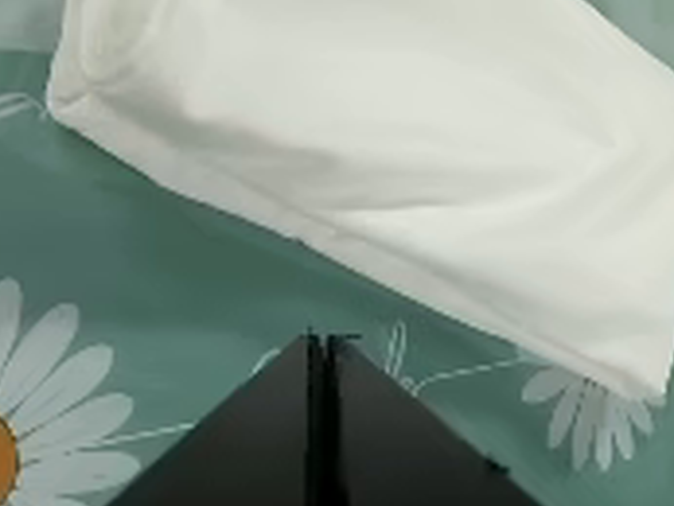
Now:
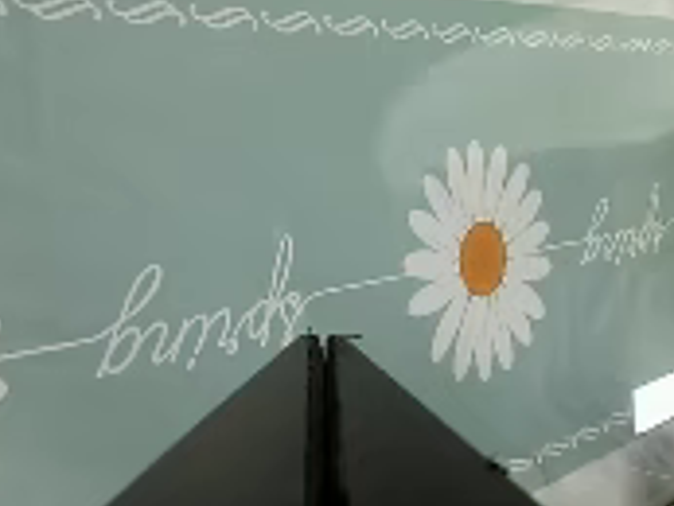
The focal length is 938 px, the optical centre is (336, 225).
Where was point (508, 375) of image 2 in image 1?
[630, 465]
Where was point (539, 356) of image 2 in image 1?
[664, 446]
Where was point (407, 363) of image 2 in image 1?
[523, 450]
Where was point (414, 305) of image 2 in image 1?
[528, 391]
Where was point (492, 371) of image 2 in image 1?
[613, 460]
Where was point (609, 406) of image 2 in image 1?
out of view
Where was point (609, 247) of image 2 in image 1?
out of view
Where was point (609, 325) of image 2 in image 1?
out of view
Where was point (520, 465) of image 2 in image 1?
out of view
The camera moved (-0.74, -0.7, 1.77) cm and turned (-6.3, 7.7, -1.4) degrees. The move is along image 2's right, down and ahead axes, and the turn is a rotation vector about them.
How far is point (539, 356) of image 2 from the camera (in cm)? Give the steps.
Same point in image 1: (664, 446)
Lens distortion: small
With the camera's turn undone = (664, 446) rotated by (6.3, -7.7, 1.4) degrees = (519, 339)
Disparity in x = 519 − 539 = -20 px
Pixels from centre = 519 − 336 = 183 px
Depth = (focal length × move right − pixels from centre × move ahead) ÷ disparity = (938 × (-0.74) − 183 × 1.77) ÷ (-20) = (-694.12 − 323.91) ÷ (-20) = -1018.03 ÷ (-20) = 50.9 cm
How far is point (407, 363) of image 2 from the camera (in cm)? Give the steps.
Same point in image 1: (523, 450)
Lens distortion: small
With the camera's turn undone = (523, 450) rotated by (6.3, -7.7, 1.4) degrees = (388, 343)
Disparity in y = 343 − 363 = -20 px
Pixels from centre = 343 − 225 = 118 px
Depth = (focal length × move down − pixels from centre × move ahead) ÷ disparity = (938 × (-0.7) − 118 × 1.77) ÷ (-20) = (-656.6 − 208.86) ÷ (-20) = -865.46 ÷ (-20) = 43.3 cm
